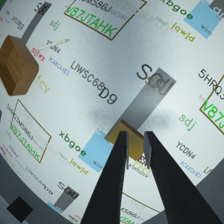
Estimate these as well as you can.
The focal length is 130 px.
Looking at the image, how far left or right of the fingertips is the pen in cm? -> Left 17.9 centimeters.
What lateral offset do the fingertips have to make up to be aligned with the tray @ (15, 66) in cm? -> Left 33.1 centimeters.
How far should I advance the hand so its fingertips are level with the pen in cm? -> 14.1 centimeters.
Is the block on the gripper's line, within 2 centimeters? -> No.
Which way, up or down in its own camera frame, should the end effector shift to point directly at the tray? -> Up.
